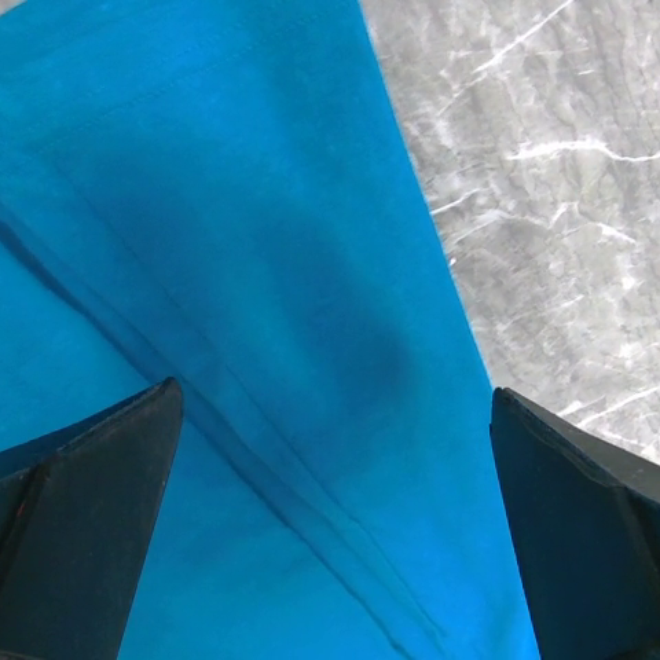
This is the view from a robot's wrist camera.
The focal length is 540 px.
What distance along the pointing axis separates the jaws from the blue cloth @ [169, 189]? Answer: Approx. 0.059 m.
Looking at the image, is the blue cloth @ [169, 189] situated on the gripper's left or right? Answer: Easy: left.
